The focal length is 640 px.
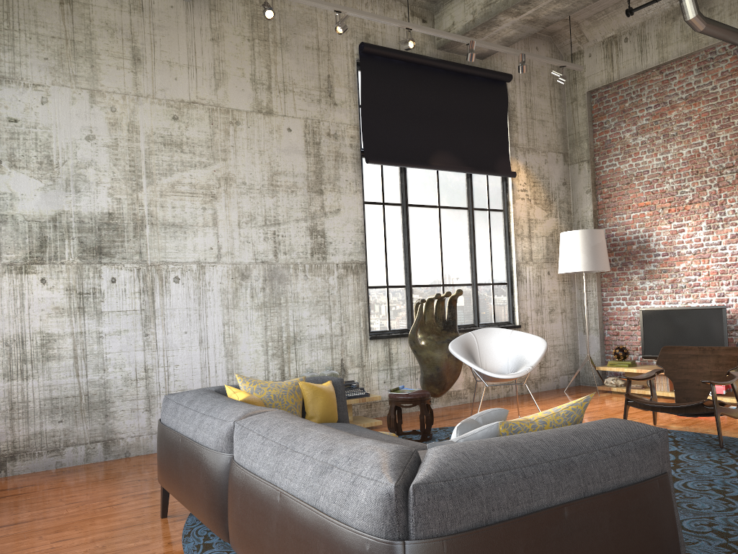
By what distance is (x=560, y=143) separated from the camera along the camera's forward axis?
9.63 m

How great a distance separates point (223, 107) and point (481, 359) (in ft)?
12.7

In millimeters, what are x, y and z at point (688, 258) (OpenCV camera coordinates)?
(4154, -507, 8302)

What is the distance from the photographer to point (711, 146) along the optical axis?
7993 mm

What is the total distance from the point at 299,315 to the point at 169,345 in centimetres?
147

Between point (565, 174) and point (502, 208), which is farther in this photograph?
point (565, 174)

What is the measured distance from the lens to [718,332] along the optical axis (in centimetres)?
771

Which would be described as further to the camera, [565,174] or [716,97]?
[565,174]

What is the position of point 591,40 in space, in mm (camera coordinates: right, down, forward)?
(3226, -3734, 9268)

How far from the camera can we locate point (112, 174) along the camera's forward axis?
6141mm

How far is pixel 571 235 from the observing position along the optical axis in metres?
8.72

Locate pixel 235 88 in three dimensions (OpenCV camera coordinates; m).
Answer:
(-1.43, -2.24, 6.85)

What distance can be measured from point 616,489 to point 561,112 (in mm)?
8514

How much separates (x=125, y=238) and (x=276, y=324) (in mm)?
1793

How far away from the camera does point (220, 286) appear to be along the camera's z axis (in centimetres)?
668

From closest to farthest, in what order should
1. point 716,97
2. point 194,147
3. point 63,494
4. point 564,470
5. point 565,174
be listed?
1. point 564,470
2. point 63,494
3. point 194,147
4. point 716,97
5. point 565,174

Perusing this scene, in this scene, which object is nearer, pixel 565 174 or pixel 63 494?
pixel 63 494

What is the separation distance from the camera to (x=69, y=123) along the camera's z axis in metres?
5.95

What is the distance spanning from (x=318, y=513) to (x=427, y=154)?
6.68m

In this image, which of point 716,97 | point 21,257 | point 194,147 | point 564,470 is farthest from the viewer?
point 716,97

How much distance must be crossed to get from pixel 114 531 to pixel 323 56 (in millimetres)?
5599

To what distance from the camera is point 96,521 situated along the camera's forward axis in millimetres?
4200

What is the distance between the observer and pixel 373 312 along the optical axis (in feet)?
25.7
